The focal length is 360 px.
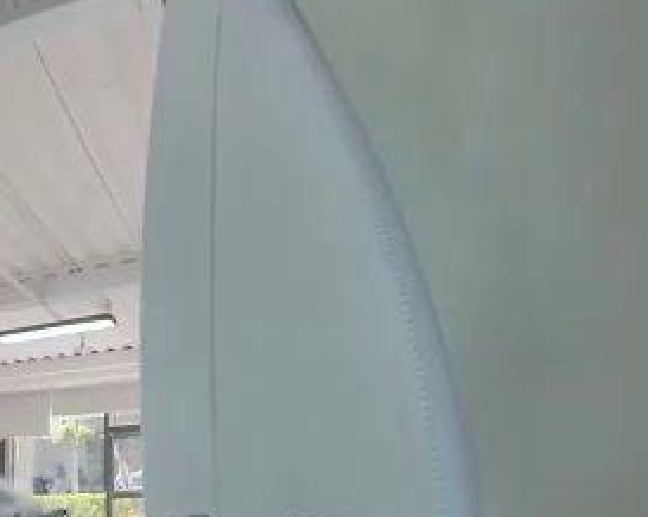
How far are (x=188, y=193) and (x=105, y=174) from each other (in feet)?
7.05

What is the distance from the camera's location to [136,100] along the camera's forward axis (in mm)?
1692

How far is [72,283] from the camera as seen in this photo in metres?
2.61

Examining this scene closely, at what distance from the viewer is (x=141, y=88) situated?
164.6cm

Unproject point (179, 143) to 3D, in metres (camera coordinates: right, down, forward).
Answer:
(-0.131, -0.113, 0.324)

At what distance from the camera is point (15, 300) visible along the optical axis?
244.4 cm

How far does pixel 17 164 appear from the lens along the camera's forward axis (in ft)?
5.57

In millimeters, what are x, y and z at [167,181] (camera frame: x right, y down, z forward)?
(-133, -72, 299)

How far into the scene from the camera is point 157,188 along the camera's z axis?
296 mm

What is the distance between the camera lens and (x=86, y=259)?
2580 mm

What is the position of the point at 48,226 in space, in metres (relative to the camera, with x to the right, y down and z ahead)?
(-1.941, -0.333, 2.160)

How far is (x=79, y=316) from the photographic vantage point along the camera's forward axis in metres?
2.91

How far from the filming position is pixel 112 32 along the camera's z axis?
4.489ft
